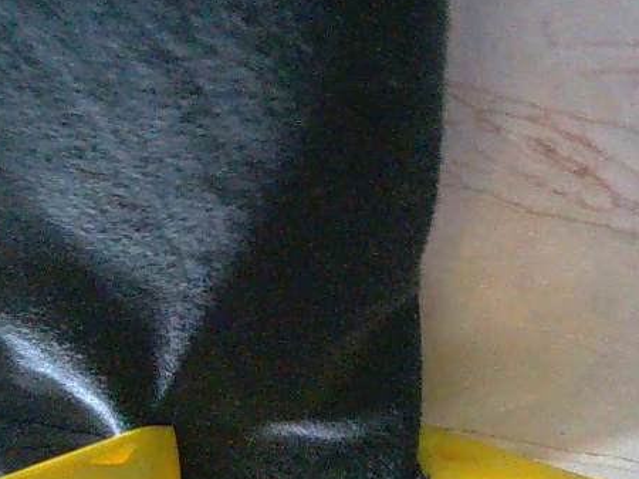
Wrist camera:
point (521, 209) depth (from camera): 2.4 inches
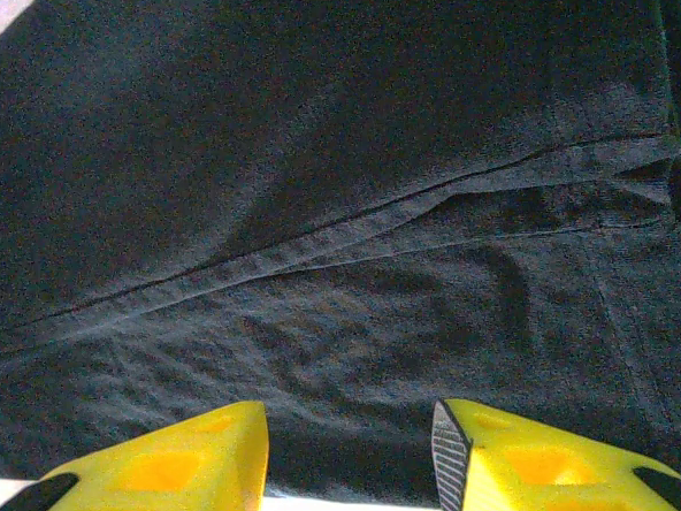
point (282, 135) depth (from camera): 6.1 inches
